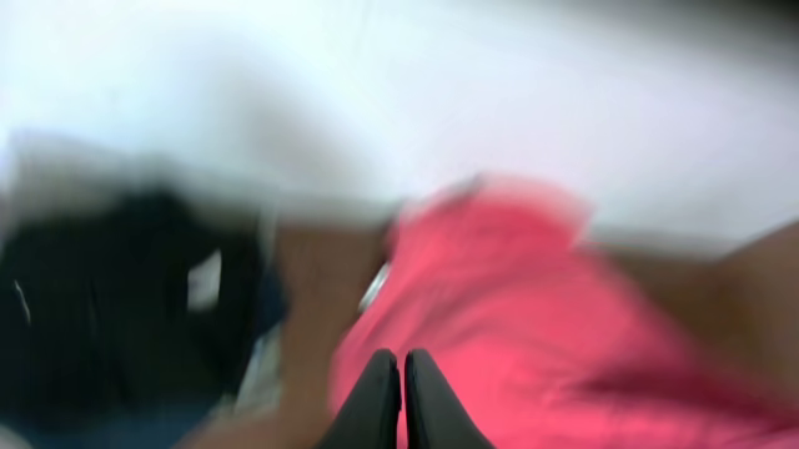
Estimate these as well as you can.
Find the depth of the red cloth. Roughly is fine.
Answer:
Around 56 cm
Could you tell me how long the small white tag seen at column 206, row 273 is in the real world? Roughly is fine.
Answer:
Around 5 cm
Measure the small white tag seen at column 206, row 273 to the red cloth seen at column 501, row 253, straight line. Roughly is fine.
Answer:
Around 37 cm
Where along the depth axis is the small white tag seen at column 206, row 273, counting from the camera? Roughly is fine.
Answer:
Around 39 cm
